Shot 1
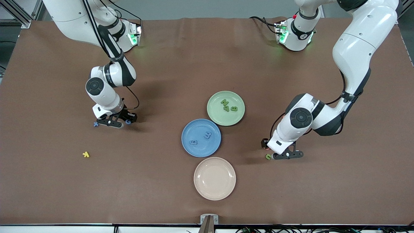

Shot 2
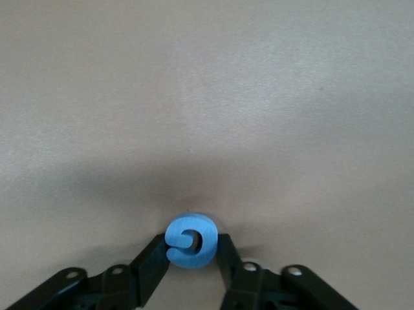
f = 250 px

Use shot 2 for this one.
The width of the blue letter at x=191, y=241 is 3.1 cm.
